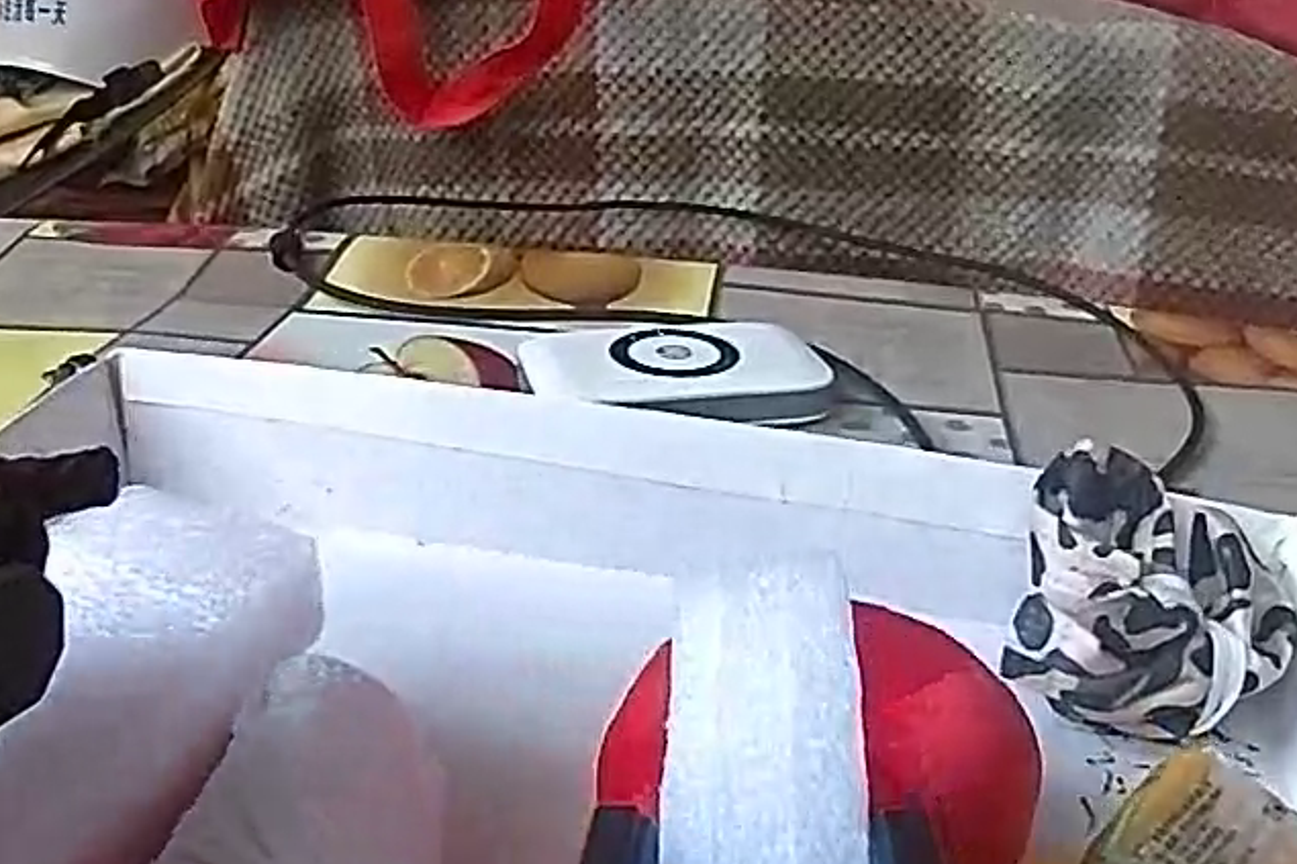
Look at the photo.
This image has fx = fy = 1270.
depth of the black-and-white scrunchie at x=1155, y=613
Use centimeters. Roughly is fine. About 23 cm.
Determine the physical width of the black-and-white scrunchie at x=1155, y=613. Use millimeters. About 56 mm.
